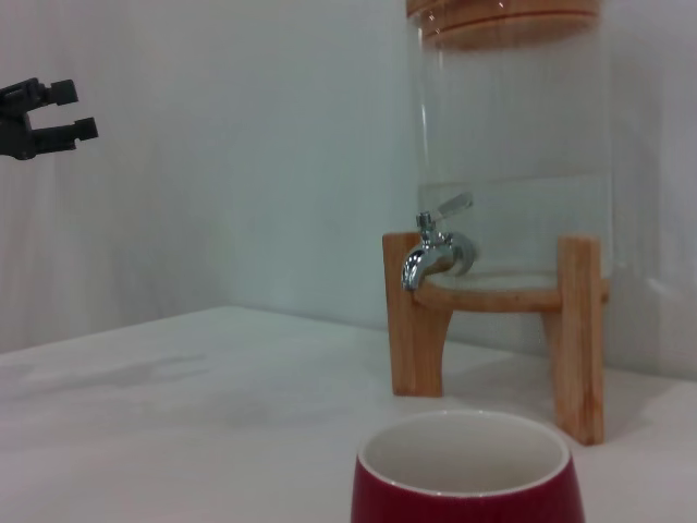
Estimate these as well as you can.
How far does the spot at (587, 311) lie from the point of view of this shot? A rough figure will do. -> 44 cm.
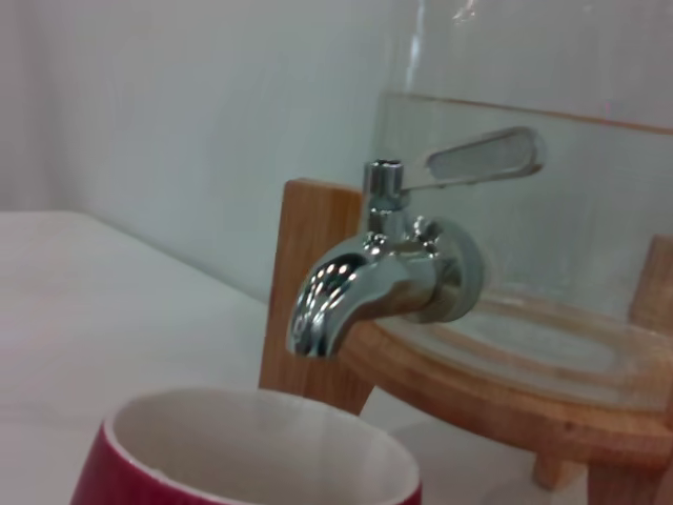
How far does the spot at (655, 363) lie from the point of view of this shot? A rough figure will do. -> 19 cm.
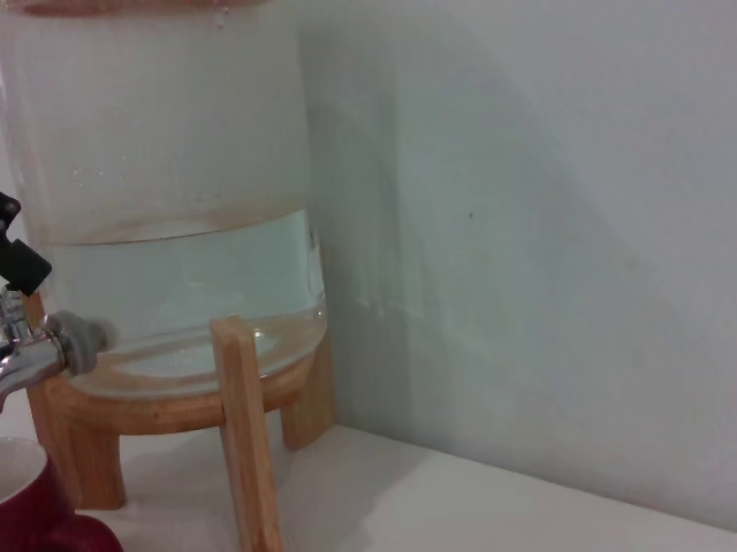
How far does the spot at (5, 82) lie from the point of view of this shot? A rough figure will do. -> 33 cm.
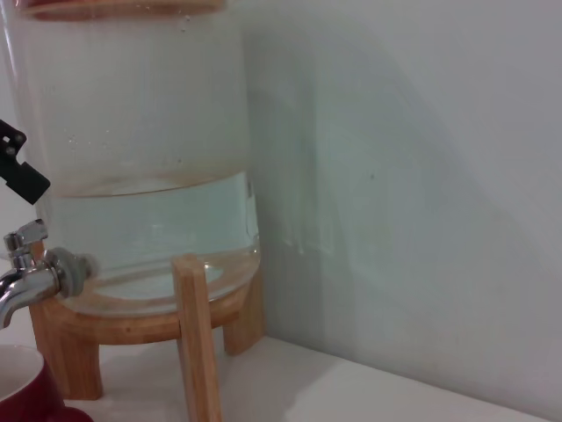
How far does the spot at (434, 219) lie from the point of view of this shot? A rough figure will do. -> 40 cm.
